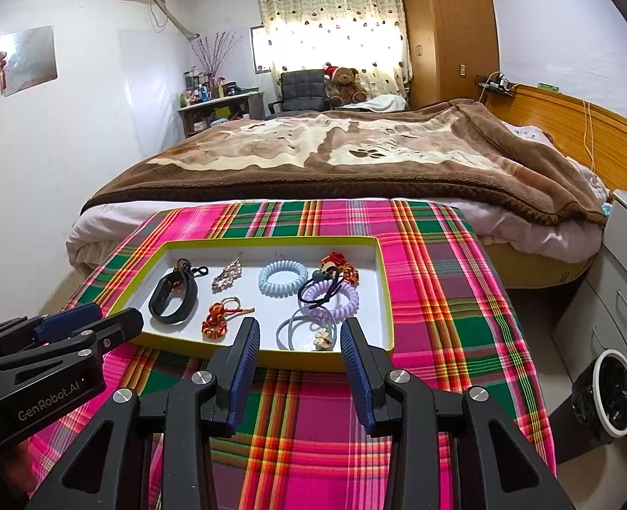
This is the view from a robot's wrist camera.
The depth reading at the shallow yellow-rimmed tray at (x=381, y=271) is 26cm.
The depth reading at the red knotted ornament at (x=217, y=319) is 24cm.
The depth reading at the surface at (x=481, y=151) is 95cm.
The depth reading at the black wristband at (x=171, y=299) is 28cm.
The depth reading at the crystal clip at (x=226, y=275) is 30cm.
